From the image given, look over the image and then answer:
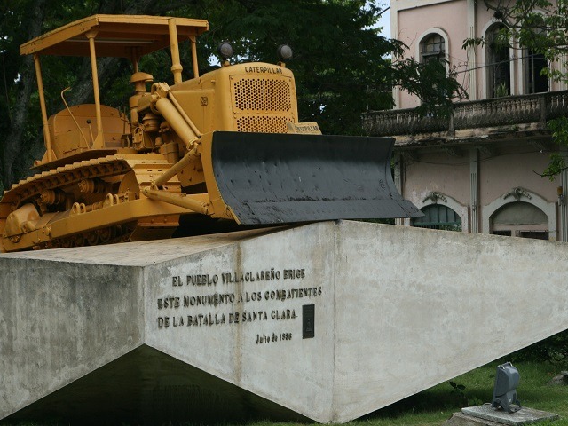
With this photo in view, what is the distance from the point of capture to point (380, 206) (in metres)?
11.8

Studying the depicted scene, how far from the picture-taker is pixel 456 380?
44.1 ft

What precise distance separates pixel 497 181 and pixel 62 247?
19462 millimetres

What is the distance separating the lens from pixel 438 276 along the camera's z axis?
38.0 feet

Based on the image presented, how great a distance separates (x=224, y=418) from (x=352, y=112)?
36.9 feet

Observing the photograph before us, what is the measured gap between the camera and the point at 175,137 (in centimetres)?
1304

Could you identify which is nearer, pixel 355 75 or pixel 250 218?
pixel 250 218

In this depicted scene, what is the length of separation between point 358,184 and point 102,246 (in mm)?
2785

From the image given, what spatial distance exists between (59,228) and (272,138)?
3599 millimetres

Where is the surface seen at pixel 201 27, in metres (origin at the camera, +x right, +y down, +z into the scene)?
(-1.08, -2.45, 14.62)

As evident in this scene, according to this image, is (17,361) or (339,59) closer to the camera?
(17,361)

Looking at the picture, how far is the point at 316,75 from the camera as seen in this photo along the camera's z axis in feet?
66.6

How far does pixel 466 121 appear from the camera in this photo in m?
31.3

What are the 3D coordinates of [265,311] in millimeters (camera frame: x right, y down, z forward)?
(-169, 912, 10305)

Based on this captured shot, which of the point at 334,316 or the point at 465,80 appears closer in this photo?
the point at 334,316

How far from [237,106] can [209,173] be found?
172cm

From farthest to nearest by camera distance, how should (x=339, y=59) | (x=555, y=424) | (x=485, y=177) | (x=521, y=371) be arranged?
1. (x=485, y=177)
2. (x=339, y=59)
3. (x=521, y=371)
4. (x=555, y=424)

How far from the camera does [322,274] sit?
424 inches

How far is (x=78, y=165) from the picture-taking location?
43.9ft

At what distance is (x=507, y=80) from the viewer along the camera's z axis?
3160 cm

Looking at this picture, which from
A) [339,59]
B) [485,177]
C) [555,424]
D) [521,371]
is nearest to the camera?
[555,424]

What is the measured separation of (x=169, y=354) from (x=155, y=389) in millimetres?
874

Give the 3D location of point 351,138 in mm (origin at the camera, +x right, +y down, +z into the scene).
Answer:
(717, -793, 11851)
